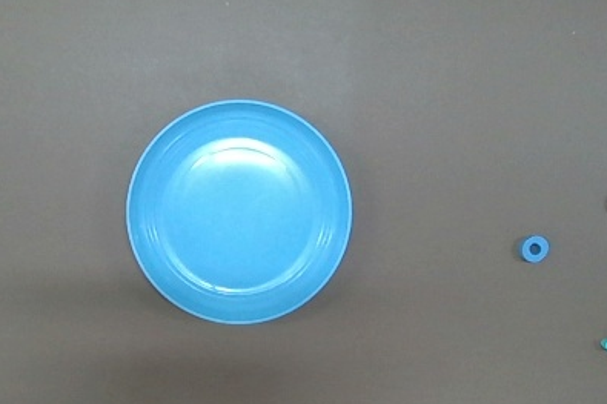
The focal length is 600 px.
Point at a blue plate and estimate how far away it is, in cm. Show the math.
Location: (240, 194)
Edges: (128, 211), (351, 211)
Span in the image = 351 - 128 = 223 px
True span ~ 19.7 cm
Depth = focal length * true span / span in the image = 600 * 19.7 / 223 = 53.0 cm
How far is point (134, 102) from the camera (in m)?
0.532
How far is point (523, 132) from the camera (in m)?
0.543
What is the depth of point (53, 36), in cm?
52.2
